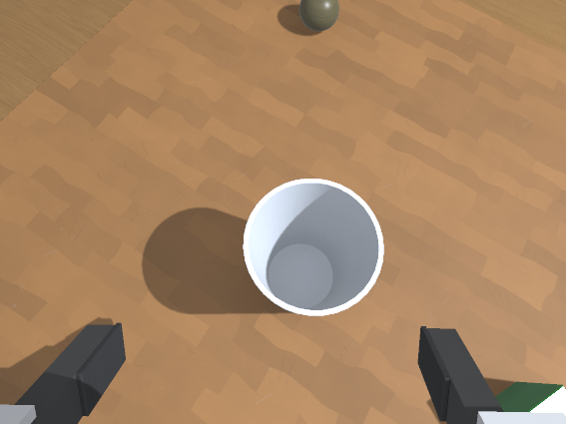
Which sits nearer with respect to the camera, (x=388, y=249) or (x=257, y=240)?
(x=257, y=240)

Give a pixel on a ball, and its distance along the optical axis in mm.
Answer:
[318,9], 388 mm

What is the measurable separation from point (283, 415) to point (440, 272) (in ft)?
0.54

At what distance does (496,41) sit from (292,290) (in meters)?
0.34

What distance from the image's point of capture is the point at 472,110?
398 mm

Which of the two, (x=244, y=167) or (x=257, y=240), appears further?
(x=244, y=167)

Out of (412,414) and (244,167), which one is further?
(244,167)

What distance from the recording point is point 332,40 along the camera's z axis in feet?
1.38

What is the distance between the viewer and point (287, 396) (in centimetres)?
30.8

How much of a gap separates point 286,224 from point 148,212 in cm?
12.3

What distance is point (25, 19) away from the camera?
1.51 metres

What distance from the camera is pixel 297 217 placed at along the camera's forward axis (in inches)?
11.76

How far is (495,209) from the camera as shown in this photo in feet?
1.20

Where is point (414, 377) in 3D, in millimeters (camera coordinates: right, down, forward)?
(98, 123, 316)

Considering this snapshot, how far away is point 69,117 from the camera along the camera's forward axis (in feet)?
1.24

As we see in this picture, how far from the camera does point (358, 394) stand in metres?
0.31

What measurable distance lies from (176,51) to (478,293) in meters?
0.35

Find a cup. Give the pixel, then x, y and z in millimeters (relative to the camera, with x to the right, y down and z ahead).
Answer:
(313, 246), at (25, 28, 342)

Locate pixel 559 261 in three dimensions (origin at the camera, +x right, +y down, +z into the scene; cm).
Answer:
(23.5, 4.2, 35.0)
